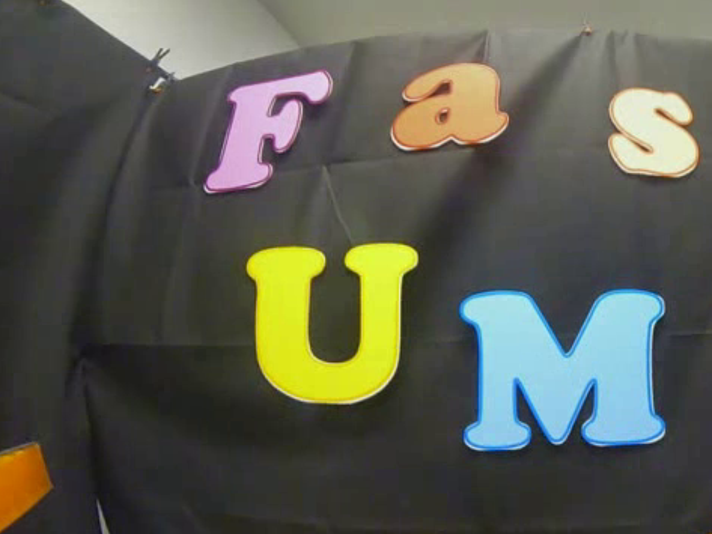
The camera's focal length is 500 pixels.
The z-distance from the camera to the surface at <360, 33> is 2.410 meters.
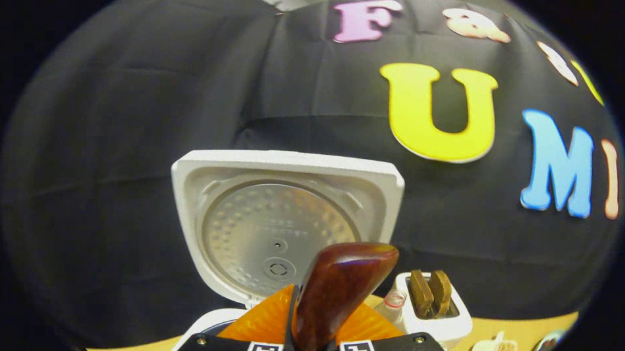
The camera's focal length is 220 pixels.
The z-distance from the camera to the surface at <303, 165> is 0.165 meters.
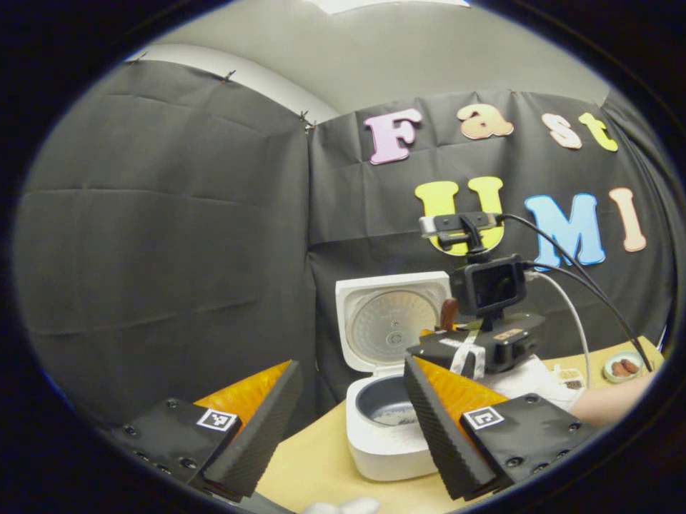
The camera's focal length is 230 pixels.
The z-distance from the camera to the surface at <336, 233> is 1.031 meters.
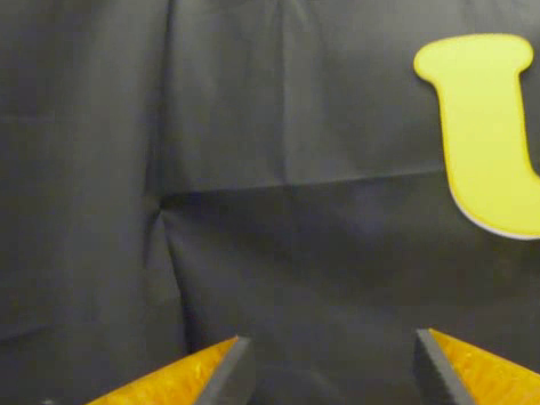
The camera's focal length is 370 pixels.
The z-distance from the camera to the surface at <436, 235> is 0.485 meters.
